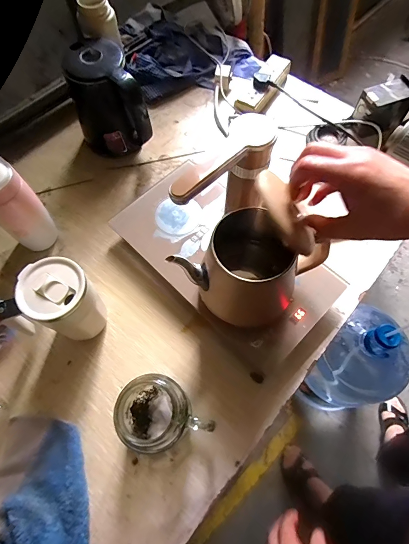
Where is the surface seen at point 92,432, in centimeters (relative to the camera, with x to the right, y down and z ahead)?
(-16.1, 23.1, 48.2)

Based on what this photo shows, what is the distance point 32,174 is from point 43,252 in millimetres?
184

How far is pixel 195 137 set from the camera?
718mm

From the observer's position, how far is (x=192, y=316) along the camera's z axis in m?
0.554

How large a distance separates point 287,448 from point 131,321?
2.667 ft

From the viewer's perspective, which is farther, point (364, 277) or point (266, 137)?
point (266, 137)

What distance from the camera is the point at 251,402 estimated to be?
0.500 m

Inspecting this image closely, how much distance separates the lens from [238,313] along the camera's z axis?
48.6 centimetres

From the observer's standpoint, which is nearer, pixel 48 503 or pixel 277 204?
pixel 277 204

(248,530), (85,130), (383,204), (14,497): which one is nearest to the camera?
(383,204)

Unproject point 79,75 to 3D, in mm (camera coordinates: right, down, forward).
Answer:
(-207, -327, 556)

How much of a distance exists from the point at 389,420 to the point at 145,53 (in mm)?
1253

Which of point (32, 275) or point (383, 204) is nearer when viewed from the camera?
point (383, 204)

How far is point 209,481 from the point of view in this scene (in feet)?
1.501

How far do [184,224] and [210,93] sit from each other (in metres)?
0.373

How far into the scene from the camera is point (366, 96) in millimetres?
646

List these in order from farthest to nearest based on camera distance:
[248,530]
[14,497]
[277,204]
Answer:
1. [248,530]
2. [14,497]
3. [277,204]

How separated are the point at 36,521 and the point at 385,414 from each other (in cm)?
106.0

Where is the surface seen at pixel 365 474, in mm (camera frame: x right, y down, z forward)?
(488, 616, 1018)

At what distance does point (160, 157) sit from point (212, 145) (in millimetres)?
111

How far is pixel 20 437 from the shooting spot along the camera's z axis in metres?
0.471

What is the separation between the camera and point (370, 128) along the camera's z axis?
67.4 cm

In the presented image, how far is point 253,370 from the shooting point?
0.519 m
